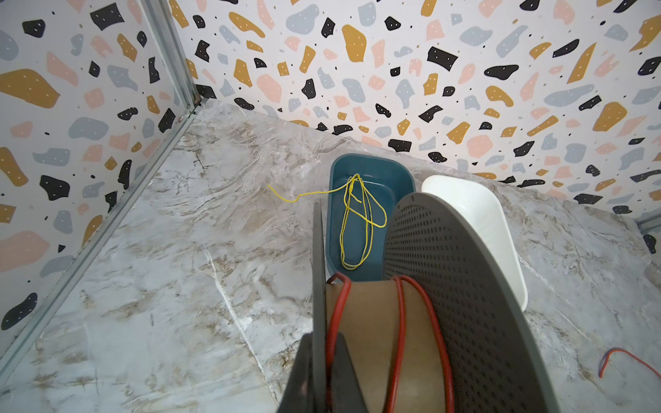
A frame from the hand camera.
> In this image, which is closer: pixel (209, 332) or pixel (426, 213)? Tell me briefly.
That would be pixel (426, 213).
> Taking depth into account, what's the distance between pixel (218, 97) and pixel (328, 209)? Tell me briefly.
Around 42.1 cm.
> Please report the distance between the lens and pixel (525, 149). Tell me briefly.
The camera is 52.5 cm from pixel (525, 149).
